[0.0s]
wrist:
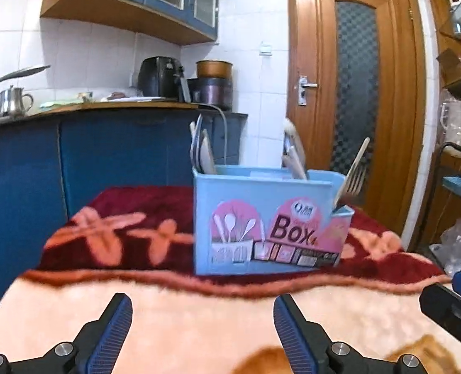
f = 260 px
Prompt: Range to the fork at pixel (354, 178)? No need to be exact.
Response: 0.24 m.

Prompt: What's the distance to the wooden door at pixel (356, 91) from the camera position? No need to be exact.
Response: Looks like 1.29 m.

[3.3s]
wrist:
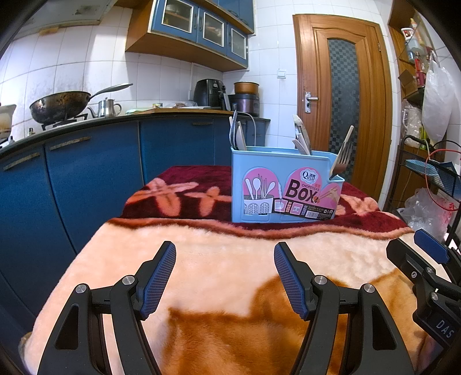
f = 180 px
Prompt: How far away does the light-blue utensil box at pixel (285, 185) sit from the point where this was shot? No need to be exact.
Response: Roughly 0.24 m from the viewpoint.

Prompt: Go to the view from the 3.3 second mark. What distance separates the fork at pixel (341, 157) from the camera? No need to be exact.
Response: About 0.21 m from the camera.

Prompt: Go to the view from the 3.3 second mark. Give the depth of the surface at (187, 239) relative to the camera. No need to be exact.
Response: Roughly 0.22 m from the viewpoint.

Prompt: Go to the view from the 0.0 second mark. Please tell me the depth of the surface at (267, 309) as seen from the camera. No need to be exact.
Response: The camera is 0.21 m from the surface at (267, 309).

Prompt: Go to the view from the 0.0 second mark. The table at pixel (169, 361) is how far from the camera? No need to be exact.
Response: About 0.15 m.

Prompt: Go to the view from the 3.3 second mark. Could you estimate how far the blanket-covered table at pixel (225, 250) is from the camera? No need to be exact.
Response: 0.20 m, roughly.

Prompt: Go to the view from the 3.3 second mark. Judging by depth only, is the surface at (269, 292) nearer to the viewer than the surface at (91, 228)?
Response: Yes.

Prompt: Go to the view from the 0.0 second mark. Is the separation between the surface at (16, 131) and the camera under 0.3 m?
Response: No.

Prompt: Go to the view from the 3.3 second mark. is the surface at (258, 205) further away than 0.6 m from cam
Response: No.

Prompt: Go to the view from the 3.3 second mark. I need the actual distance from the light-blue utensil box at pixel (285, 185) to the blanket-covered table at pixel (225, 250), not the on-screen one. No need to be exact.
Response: Best guess: 0.12 m.

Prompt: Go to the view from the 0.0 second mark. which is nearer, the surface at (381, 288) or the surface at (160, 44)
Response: That would be the surface at (381, 288).

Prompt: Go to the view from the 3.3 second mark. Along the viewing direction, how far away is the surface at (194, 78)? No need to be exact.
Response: 1.30 m from the camera.

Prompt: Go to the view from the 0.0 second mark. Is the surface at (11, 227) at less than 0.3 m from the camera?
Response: No.

